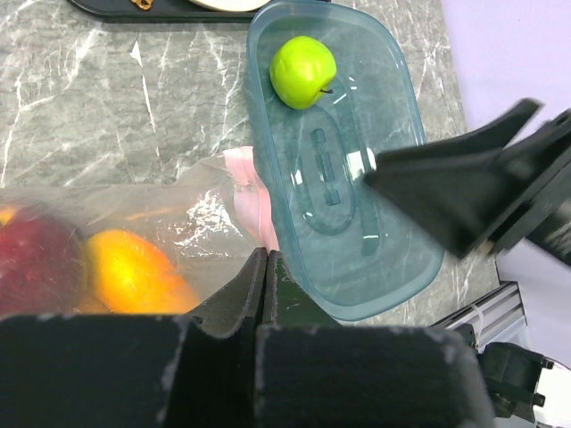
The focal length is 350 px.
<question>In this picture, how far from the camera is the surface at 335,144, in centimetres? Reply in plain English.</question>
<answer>Looking through the camera, the surface at 335,144 is about 49.3 cm away.</answer>
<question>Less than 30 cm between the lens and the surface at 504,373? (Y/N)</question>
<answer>N</answer>
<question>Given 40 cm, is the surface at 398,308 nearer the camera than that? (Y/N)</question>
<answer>N</answer>
